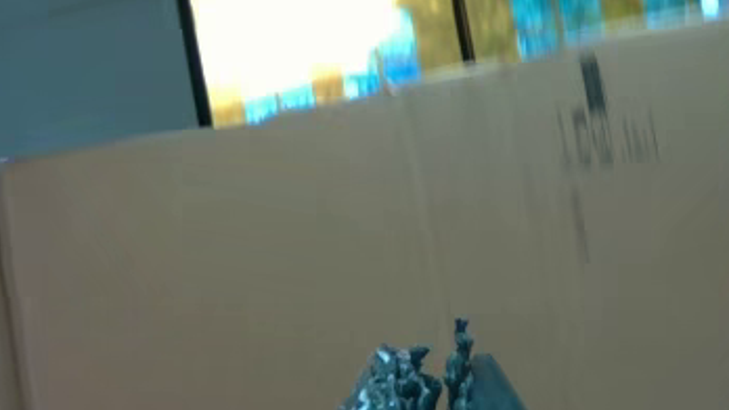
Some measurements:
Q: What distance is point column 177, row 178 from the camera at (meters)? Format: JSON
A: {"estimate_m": 0.983}
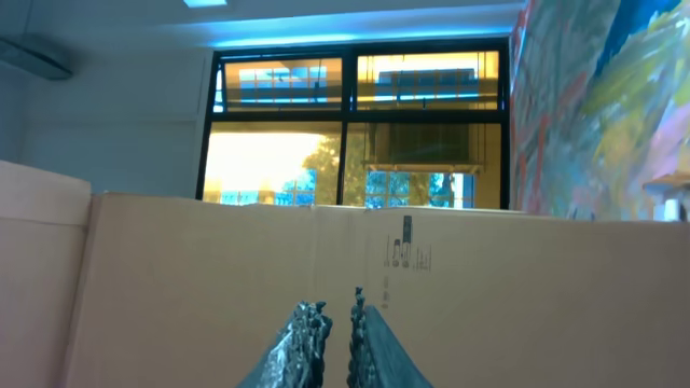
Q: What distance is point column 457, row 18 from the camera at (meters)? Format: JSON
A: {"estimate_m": 2.460}
